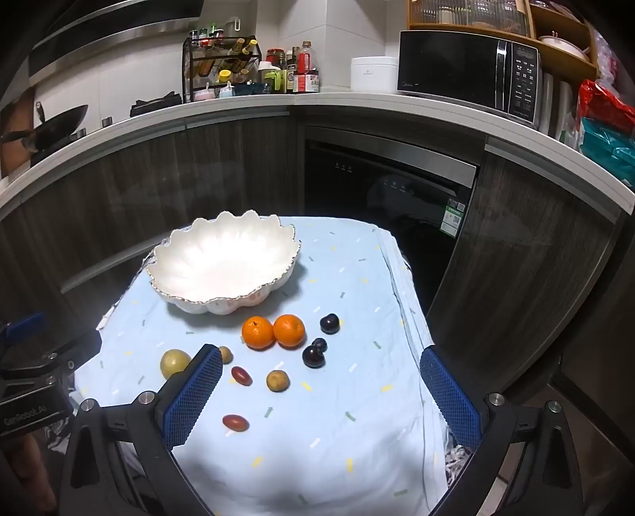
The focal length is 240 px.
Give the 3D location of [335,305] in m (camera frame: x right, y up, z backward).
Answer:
(0.026, -0.052, -0.391)

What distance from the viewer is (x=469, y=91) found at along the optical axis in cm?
41.4

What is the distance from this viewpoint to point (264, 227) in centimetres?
50.0

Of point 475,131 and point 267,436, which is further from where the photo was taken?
point 475,131

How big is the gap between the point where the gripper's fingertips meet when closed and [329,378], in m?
0.186

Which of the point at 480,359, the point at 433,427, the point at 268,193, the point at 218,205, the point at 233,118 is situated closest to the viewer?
the point at 433,427

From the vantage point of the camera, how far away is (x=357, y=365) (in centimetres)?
30.2

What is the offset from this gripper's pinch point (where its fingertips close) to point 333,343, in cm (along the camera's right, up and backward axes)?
(1.8, -6.1, -20.4)

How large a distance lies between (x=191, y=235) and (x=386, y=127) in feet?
1.702

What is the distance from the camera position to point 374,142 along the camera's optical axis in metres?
0.553

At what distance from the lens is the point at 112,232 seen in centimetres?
53.0

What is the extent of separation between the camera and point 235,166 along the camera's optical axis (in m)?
0.706

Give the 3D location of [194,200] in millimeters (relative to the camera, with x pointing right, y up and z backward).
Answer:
(-398, 232, -678)

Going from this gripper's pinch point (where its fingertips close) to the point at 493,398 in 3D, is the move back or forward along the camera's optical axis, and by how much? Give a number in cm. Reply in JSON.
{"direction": "back", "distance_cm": 6.7}

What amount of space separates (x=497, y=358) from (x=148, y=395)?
675mm

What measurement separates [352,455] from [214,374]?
0.201 m

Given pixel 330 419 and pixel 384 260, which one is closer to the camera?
pixel 330 419

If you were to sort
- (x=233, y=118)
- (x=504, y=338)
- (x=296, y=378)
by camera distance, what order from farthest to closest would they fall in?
(x=233, y=118) > (x=504, y=338) > (x=296, y=378)

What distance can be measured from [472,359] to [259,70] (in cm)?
133.6

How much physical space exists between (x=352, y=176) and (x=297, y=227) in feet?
0.791

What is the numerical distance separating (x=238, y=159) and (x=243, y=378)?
26.67 inches

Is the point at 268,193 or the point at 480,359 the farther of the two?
the point at 268,193

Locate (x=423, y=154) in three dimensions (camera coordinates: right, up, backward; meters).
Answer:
(0.229, 0.264, -0.462)

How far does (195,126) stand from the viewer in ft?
1.797

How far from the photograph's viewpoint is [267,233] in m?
0.496

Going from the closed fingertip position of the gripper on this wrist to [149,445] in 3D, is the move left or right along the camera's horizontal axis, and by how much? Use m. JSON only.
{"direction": "left", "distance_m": 0.049}

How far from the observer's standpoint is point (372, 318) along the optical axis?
36.6 centimetres
